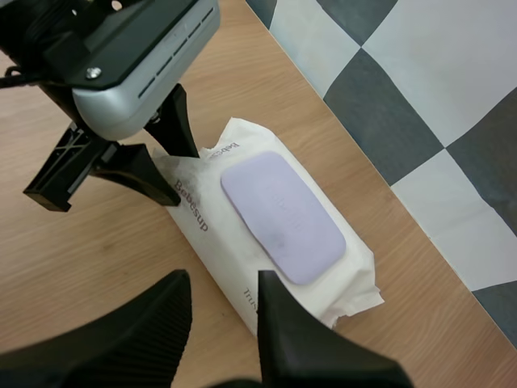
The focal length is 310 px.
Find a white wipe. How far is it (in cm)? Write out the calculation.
Position in the image: (205, 216)
Edges: (213, 149), (333, 324)
Size in pixels = sqrt((333 - 213)^2 + (324 - 149)^2) = 212 px
True size ≈ 18.1 cm
Distance from the camera = focal length * true size / size in pixels = 310 * 18.1 / 212 = 26.5 cm
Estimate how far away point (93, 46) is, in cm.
14.7
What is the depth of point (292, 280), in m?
0.23
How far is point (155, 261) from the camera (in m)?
0.28
